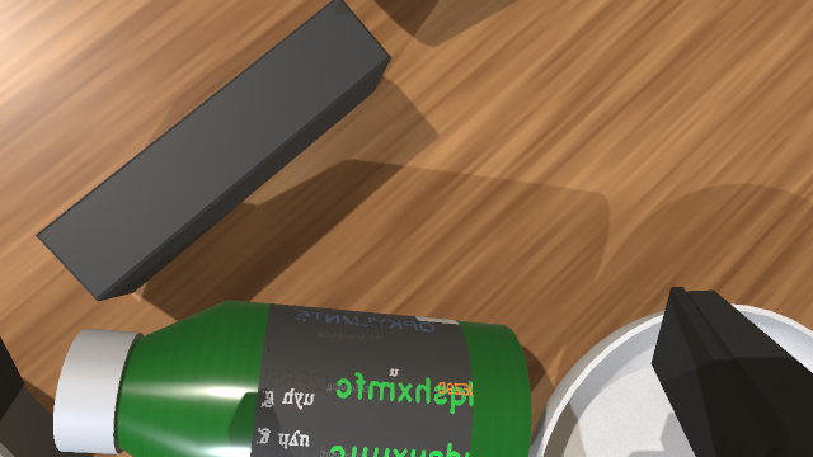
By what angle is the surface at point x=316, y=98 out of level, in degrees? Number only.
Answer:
0
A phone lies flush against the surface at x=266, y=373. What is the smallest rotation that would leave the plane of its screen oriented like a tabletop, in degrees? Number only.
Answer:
25
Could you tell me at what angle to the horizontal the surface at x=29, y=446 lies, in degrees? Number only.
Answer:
90
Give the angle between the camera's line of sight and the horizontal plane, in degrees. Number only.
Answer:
79
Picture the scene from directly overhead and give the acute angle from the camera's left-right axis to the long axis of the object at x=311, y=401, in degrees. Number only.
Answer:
6
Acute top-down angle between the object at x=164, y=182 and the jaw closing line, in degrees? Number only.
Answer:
40
